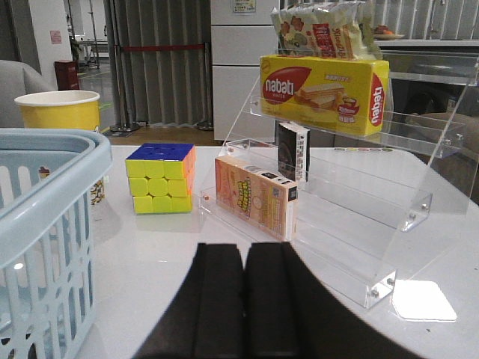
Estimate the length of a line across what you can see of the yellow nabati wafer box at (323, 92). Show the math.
True size ≈ 9.0 cm
Edges: (321, 127), (325, 59)
Size in the image = √((325 - 321)² + (127 - 59)²) = 68 px
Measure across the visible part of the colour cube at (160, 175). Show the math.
True size ≈ 11.5 cm
Edges: (160, 143), (160, 212)
Size in the image = 212 - 143 = 69 px
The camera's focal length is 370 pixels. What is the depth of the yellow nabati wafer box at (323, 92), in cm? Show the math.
Distance = focal length × true size / size in the image = 370 × 9.0 / 68 = 49.0 cm
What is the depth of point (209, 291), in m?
0.088
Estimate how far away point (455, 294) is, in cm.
40.9
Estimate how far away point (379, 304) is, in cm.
39.4
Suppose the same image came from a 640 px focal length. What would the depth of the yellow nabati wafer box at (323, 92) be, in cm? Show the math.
Distance = focal length × true size / size in the image = 640 × 9.0 / 68 = 84.7 cm
